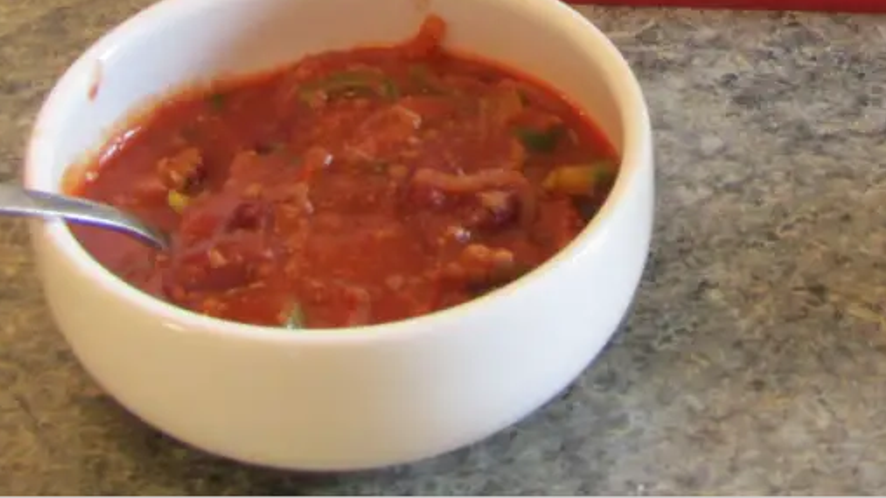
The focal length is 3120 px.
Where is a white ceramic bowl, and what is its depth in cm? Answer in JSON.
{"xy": [357, 363], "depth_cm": 60.7}
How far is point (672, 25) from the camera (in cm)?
77.2
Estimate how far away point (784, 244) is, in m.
0.701
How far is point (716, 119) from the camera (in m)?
0.740
